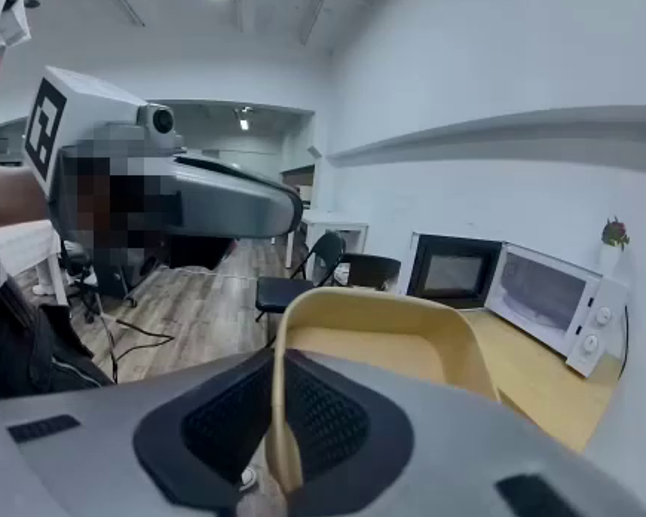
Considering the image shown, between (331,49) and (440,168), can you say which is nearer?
(440,168)

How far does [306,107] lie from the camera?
9.153 ft

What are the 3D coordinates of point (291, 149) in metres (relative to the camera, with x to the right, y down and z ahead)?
(-0.623, -2.388, 4.537)

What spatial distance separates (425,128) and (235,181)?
1.480 meters

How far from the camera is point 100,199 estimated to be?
7.2 centimetres

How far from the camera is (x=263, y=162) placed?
15.456 feet

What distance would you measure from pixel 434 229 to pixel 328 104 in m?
2.508

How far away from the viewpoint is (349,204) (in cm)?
262.4

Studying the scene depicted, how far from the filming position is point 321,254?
4.670 ft

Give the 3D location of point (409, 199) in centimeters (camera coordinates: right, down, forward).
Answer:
(65.0, -42.6, 163.4)

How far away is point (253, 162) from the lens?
4.650 metres

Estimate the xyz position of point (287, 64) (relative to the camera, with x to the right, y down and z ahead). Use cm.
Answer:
(-38.5, -271.5, 248.7)

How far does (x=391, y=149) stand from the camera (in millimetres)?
1809

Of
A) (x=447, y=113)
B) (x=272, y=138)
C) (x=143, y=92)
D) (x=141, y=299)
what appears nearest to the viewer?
(x=447, y=113)

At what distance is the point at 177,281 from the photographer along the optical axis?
78.30 inches

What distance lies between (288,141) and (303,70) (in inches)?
79.11

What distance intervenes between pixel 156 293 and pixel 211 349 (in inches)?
37.11

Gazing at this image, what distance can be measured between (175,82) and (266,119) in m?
2.387

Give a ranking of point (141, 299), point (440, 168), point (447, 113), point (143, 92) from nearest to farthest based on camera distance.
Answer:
point (447, 113)
point (440, 168)
point (141, 299)
point (143, 92)

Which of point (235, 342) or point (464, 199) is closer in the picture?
point (464, 199)

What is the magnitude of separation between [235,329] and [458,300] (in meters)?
1.411

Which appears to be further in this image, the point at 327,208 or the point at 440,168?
the point at 327,208

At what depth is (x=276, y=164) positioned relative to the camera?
4.803 meters
